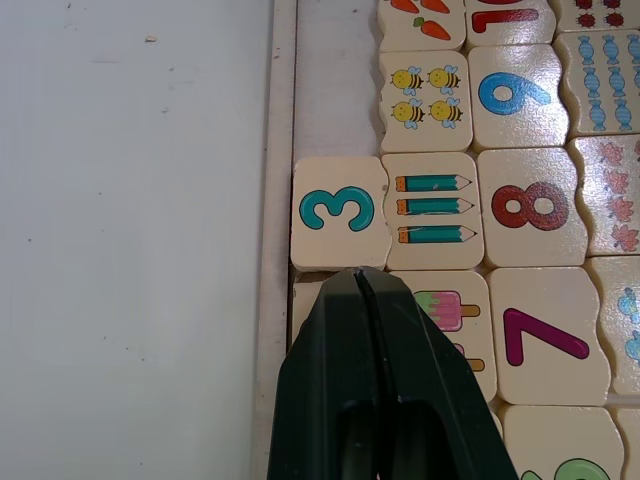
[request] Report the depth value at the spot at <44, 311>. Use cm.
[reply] Estimated at 12.0 centimeters.
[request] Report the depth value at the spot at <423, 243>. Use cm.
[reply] Estimated at 11.2 centimeters.
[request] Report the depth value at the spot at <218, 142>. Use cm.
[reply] Estimated at 12.9 centimeters.
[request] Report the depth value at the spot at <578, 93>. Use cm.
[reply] Estimated at 11.9 centimeters.
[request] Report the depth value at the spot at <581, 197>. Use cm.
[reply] Estimated at 11.1 centimeters.
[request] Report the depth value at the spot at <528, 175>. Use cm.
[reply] Estimated at 11.4 centimeters.
